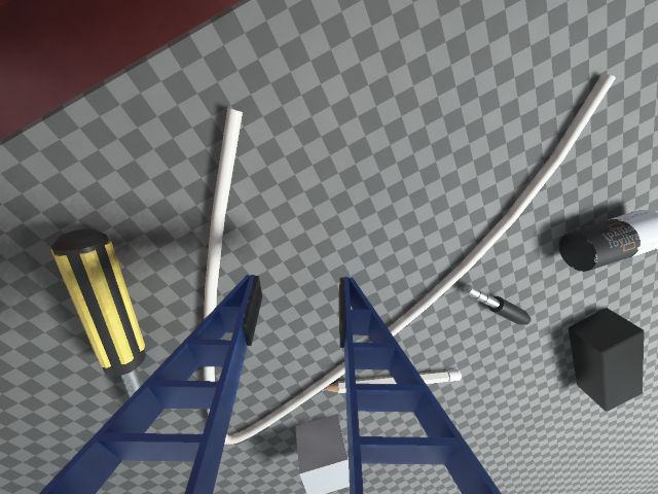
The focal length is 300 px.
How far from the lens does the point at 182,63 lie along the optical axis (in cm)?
12.1

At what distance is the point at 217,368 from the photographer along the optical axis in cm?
19.2

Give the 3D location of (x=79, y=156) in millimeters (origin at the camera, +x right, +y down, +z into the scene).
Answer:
(-107, -39, 128)

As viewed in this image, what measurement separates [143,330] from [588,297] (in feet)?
1.016

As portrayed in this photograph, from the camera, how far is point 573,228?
0.645 ft

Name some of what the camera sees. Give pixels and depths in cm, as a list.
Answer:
- battery (610, 240): 17.6 cm
- cube (322, 456): 20.8 cm
- block (608, 358): 21.9 cm
- plug (500, 306): 20.2 cm
- screwdriver (102, 303): 13.7 cm
- pencil (427, 377): 22.5 cm

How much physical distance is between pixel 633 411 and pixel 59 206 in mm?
524

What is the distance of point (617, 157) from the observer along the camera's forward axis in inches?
7.05

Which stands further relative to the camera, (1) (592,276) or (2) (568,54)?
(1) (592,276)

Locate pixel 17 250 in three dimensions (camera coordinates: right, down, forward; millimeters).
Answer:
(-145, 2, 140)

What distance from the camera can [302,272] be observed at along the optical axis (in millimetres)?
173

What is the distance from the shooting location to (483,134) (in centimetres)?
15.7

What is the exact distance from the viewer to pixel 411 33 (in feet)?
0.431

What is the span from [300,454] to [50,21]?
38.01 inches

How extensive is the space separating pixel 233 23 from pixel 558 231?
0.217m

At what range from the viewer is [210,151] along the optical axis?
5.39 inches

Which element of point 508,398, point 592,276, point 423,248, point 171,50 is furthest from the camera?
point 508,398

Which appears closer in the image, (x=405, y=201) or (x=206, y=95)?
(x=206, y=95)
